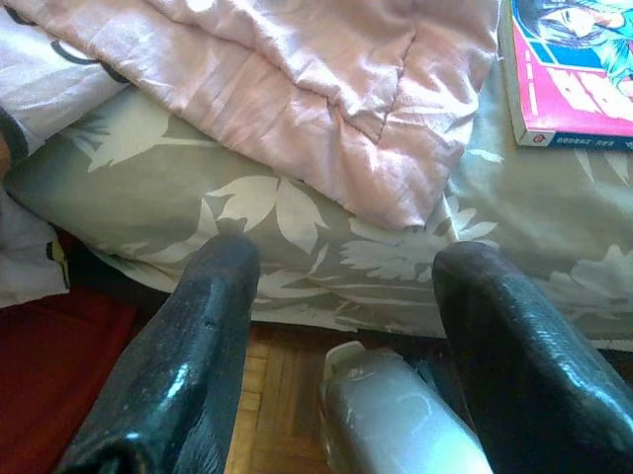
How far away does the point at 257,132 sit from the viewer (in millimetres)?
231

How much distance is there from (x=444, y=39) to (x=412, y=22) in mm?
21

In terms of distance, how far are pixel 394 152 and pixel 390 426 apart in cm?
14.6

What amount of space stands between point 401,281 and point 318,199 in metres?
0.096

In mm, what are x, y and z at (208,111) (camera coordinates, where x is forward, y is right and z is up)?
(233, -63, 74)

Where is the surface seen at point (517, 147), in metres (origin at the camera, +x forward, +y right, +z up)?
(0.239, 0.123, 0.054)

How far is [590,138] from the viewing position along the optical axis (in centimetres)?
23.0

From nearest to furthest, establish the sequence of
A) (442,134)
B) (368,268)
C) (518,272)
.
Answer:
(518,272), (442,134), (368,268)

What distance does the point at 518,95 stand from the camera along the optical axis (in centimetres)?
23.8

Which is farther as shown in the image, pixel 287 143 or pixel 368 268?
pixel 368 268

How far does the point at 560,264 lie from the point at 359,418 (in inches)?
6.46

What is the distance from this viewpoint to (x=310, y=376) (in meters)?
0.609

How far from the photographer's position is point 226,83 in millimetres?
229

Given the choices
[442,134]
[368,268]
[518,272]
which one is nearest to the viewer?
[518,272]

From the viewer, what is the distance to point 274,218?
256 mm

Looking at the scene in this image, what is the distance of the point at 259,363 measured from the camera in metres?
0.623

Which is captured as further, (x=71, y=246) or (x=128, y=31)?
(x=71, y=246)

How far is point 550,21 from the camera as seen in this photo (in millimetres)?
257

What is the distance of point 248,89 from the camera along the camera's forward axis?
22.8 centimetres

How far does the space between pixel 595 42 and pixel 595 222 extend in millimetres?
118

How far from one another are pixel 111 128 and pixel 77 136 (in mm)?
22

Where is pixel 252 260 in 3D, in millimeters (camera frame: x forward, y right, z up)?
(93, -15, -6)
